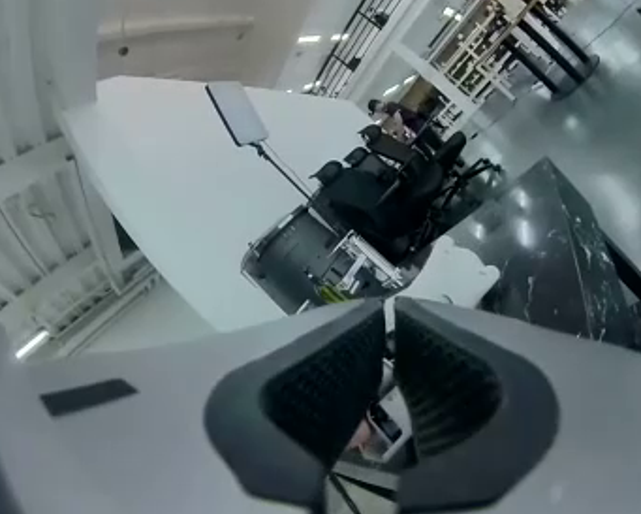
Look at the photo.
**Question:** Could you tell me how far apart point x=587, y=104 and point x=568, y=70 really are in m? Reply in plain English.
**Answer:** Just about 0.38m.

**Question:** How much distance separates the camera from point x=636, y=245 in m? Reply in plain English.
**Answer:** Somewhere near 0.65m.

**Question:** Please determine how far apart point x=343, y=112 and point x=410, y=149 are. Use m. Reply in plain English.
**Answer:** I get 2.19m.

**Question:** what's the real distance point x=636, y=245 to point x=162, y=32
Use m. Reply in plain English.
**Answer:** Roughly 7.58m.

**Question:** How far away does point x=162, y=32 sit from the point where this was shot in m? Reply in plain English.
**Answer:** About 4.62m.

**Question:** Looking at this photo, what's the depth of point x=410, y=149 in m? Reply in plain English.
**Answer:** Around 2.40m.

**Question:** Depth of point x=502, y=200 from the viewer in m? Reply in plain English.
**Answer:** 0.49m or so.

